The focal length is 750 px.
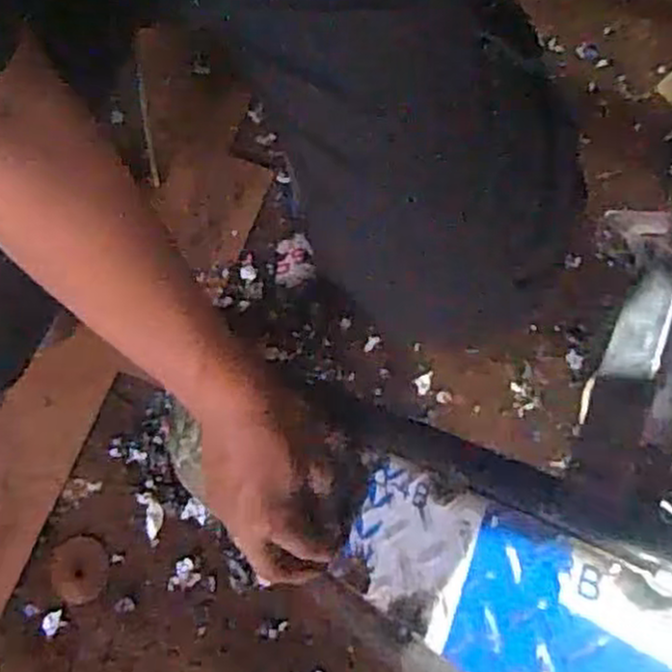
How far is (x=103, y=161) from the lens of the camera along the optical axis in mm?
400

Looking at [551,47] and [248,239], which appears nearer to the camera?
[248,239]

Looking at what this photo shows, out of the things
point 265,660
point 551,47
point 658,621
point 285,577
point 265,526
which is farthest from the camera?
point 551,47

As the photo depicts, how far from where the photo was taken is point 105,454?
902mm

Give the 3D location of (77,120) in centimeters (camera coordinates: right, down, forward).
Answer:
(-13.8, -11.5, 37.9)

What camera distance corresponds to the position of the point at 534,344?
0.958 meters

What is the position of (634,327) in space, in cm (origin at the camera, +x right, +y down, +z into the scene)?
(17.5, -0.9, 46.8)

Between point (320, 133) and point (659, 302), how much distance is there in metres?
0.589

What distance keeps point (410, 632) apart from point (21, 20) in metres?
0.428

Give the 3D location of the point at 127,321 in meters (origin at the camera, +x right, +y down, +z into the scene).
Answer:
(-0.126, -0.011, 0.450)

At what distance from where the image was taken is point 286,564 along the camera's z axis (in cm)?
55.7

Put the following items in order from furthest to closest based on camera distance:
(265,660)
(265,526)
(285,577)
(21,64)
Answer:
1. (265,660)
2. (285,577)
3. (265,526)
4. (21,64)

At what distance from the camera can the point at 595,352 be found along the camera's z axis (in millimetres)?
947

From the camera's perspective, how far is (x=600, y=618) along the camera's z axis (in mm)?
427

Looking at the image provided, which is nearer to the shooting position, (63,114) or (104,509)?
(63,114)

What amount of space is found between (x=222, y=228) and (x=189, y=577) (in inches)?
15.90

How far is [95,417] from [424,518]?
504mm

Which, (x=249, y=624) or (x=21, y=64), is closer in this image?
(x=21, y=64)

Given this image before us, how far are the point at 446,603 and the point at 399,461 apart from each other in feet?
0.331

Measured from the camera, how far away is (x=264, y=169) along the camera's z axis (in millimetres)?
950

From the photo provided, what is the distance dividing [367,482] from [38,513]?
0.491 meters

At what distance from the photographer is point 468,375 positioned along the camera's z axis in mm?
951

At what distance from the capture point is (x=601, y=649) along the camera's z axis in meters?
0.425
